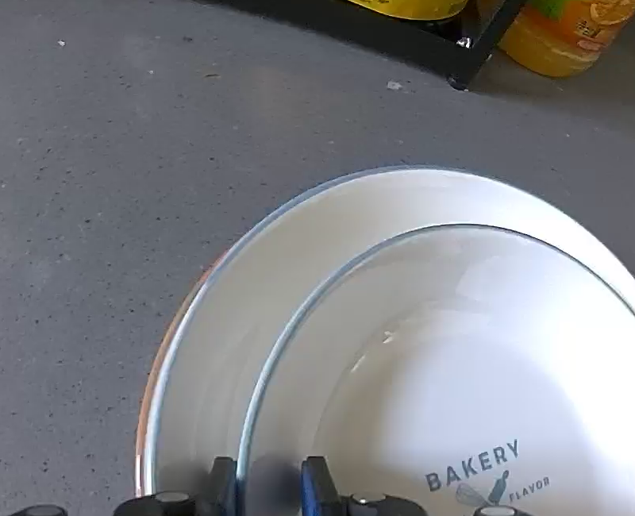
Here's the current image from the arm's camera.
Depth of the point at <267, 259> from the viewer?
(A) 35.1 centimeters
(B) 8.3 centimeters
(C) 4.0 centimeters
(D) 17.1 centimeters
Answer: (D)
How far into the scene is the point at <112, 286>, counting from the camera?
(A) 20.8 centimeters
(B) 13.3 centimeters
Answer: (A)
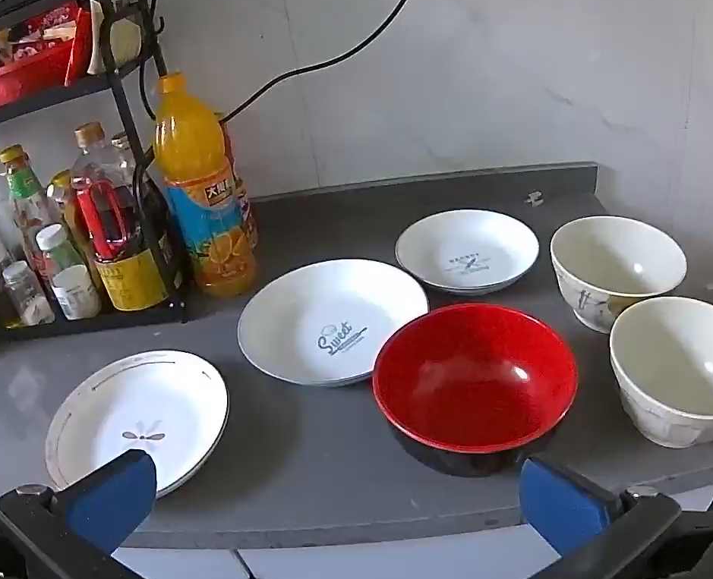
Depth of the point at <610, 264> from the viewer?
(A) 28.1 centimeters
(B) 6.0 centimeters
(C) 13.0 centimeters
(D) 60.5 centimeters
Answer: (D)
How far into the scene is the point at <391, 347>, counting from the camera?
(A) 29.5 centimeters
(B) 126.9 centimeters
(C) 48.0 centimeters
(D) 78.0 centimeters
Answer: (C)
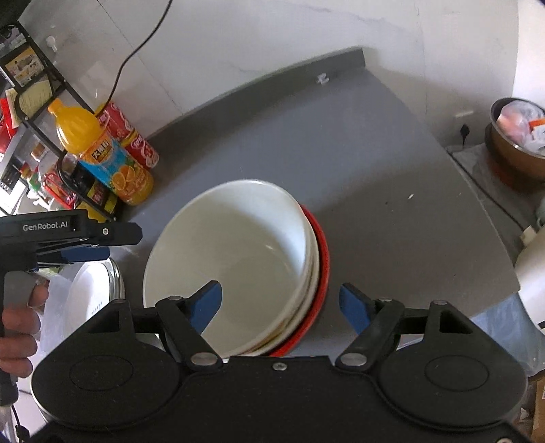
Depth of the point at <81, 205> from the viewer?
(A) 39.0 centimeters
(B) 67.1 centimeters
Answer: (A)
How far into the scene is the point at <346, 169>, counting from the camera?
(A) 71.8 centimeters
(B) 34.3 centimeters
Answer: (B)
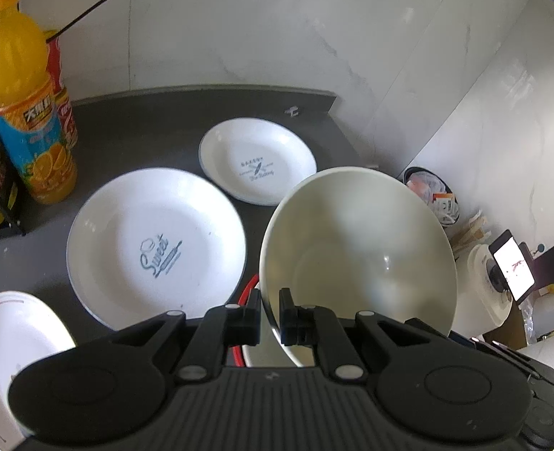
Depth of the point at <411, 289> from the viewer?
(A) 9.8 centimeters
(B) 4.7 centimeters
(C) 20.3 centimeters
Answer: (C)
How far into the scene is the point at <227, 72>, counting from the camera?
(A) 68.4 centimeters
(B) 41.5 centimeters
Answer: (B)
